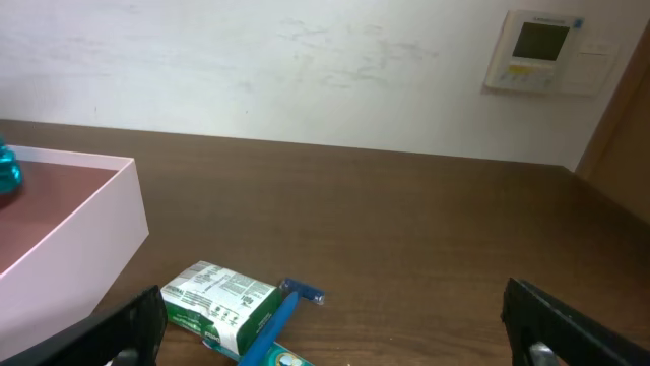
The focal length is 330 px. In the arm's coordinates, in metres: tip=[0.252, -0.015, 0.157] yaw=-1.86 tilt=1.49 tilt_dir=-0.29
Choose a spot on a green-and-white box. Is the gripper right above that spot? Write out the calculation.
Green-and-white box: at (221, 304)
Spot straight below the gripper: below the picture
Error right in the picture ≈ -0.063 m
Error up in the picture ≈ 0.106 m
Picture right, in the arm's axes = (cos(yaw), sin(yaw)) = (cos(-1.86), sin(-1.86)) = (-0.285, -0.958)
Picture up, in the arm's axes = (-sin(yaw), cos(yaw)) = (0.958, -0.285)
Move = error right × picture right + error up × picture up = -0.063 × (-0.285, -0.958) + 0.106 × (0.958, -0.285) = (0.120, 0.030) m
Target = tip + move = (0.252, -0.015) + (0.120, 0.030) = (0.372, 0.015) m
Length of the move = √(0.120² + 0.030²) = 0.124 m
Lined up (within 0.02 m)? 0.124 ≥ 0.02, so no
